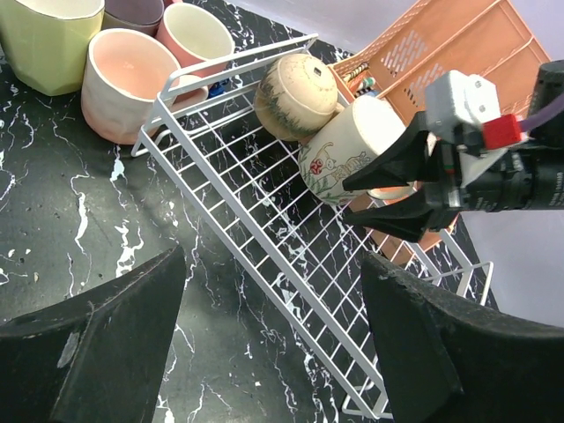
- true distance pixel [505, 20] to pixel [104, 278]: 72.3 centimetres
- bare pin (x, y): Not in view
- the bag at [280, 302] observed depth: Not visible
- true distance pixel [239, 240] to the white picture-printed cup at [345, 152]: 16.5 centimetres
